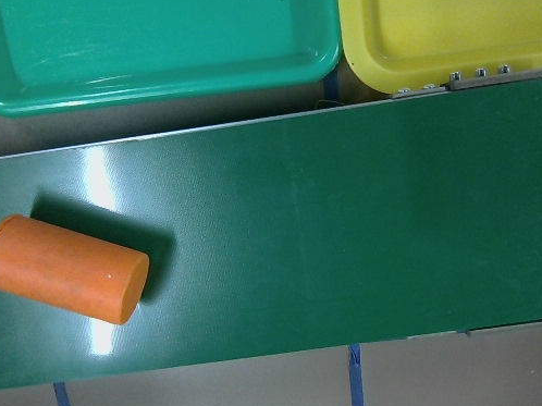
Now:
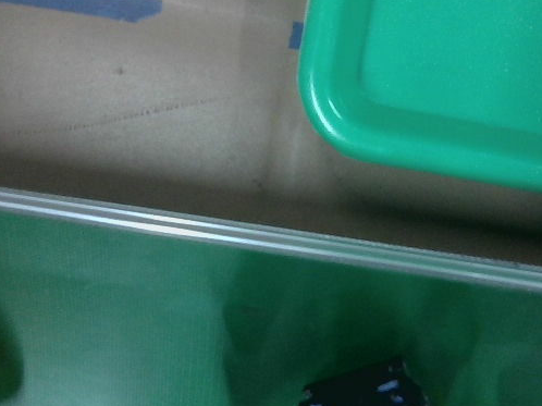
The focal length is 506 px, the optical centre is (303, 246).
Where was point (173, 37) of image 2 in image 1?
out of view
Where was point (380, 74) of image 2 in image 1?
[24, 70]
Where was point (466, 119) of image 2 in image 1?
[78, 79]
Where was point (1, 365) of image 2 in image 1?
out of view
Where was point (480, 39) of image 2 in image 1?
[66, 36]
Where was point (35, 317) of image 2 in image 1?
out of view
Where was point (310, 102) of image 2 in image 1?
out of view
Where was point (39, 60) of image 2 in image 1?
out of view
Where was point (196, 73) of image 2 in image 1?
out of view
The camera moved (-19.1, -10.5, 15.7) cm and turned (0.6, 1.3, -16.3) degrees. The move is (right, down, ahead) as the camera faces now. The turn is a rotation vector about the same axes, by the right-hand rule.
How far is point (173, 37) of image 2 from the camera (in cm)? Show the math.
In image 1: out of view, so can't triangulate
Depth: about 19.7 cm
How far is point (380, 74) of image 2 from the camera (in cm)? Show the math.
In image 1: (24, 70)
Lens distortion: small
With the camera's turn undone = (24, 70) rotated by (-0.6, -1.3, 16.3) degrees = (71, 1)
Parallax in x = 71 - 380 = -309 px
Pixels from centre = 71 - 303 = -232 px
Depth = (focal length * move right - pixels from centre * move ahead) / parallax = (506 * (-19.1) - (-232) * 15.7) / (-309) = (-9664.6 - (-3642.4)) / (-309) = -6022.2 / (-309) = 19.5 cm
